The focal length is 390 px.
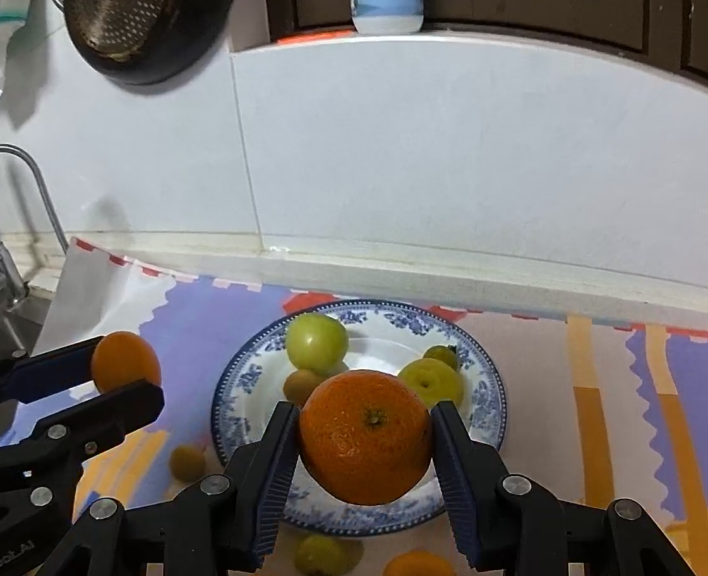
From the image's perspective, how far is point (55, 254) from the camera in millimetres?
515

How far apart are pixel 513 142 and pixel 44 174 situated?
0.620 m

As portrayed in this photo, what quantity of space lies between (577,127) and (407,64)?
14.0cm

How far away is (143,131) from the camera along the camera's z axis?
0.355m

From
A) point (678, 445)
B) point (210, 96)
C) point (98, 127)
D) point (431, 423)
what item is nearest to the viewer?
point (431, 423)

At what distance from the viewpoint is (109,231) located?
46.0 cm

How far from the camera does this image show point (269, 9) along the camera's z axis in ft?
1.021

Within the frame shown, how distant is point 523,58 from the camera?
0.758ft

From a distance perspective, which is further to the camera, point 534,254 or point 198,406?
point 534,254

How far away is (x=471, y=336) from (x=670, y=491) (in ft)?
0.703

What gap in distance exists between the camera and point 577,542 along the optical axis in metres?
0.058

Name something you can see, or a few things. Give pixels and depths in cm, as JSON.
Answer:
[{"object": "green fruit", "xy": [322, 557], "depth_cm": 17.1}, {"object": "orange", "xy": [366, 437], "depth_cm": 9.8}, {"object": "small yellow fruit", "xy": [187, 463], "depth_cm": 22.7}]

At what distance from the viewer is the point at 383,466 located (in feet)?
0.319

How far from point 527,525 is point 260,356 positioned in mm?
283

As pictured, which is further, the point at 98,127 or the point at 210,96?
the point at 98,127

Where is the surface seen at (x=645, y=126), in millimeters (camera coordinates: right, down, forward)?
(227, -131, 223)

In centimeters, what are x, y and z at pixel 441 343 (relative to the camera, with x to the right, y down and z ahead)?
(7.4, 4.6, 32.0)

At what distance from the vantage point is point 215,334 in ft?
1.177
